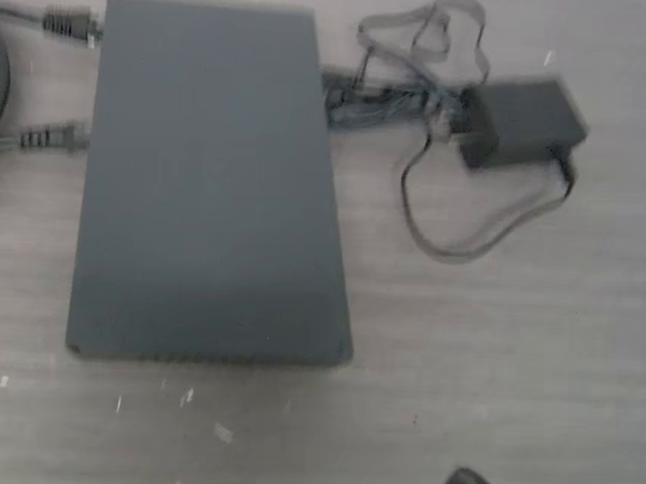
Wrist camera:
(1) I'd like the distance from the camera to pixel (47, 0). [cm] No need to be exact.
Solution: approximately 23 cm
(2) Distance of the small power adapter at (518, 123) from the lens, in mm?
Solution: approximately 263 mm
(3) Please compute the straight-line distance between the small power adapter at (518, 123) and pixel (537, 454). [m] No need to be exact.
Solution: approximately 0.13 m
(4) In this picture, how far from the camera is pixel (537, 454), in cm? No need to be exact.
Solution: approximately 23 cm
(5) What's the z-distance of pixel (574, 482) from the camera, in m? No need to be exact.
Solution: approximately 0.23 m
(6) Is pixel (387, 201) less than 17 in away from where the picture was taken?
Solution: yes
